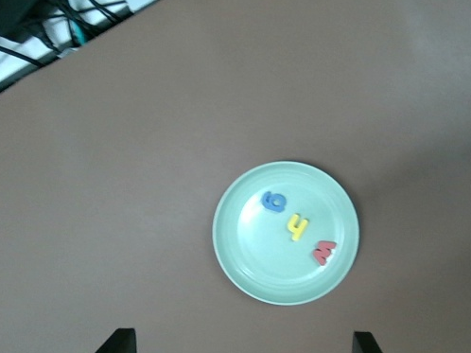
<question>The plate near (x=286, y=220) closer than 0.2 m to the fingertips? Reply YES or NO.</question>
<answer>NO</answer>
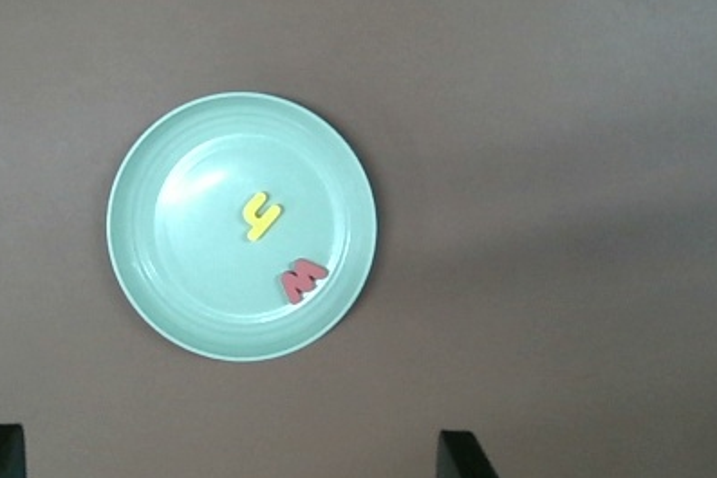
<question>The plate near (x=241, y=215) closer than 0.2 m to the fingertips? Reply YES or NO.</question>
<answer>NO</answer>
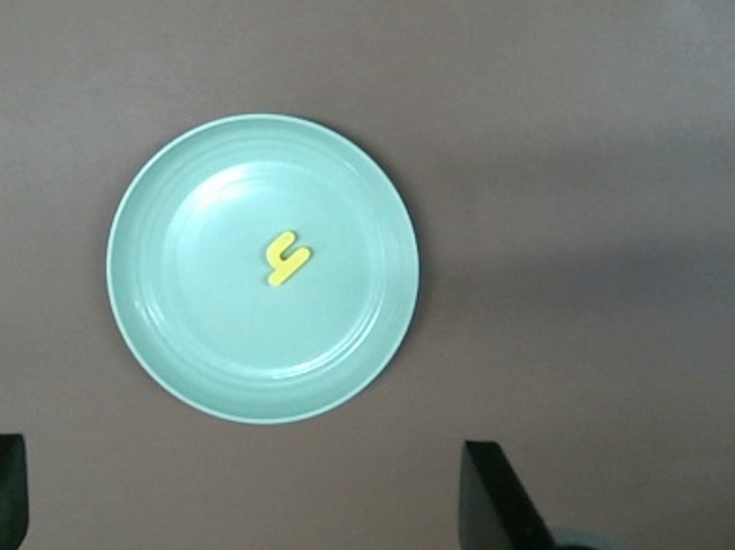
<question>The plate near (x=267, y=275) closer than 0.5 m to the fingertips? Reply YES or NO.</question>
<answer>YES</answer>
